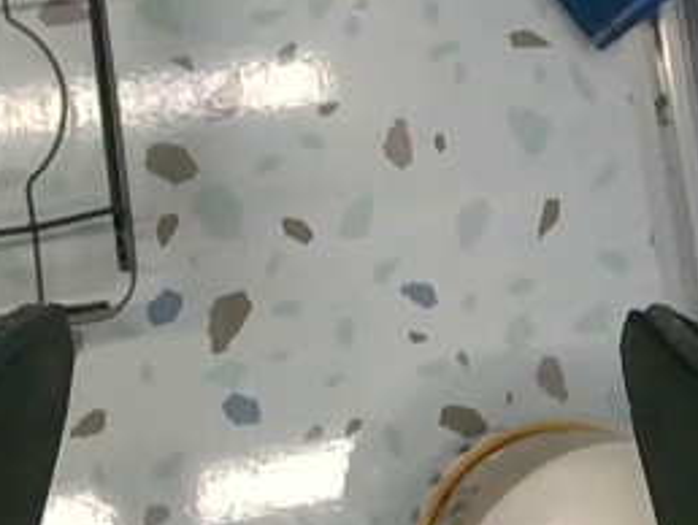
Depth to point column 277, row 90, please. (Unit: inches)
17.1 in
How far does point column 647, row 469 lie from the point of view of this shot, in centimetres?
14.1 cm
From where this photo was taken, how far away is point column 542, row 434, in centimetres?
39.4 cm
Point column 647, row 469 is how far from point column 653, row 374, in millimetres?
13 mm
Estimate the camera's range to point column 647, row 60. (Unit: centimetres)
48.4 cm
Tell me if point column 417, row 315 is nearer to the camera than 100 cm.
Yes
